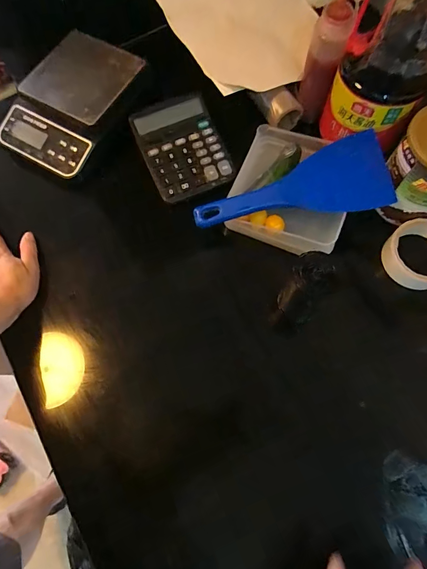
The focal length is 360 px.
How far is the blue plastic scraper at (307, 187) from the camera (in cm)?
45.2
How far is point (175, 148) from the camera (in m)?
0.503
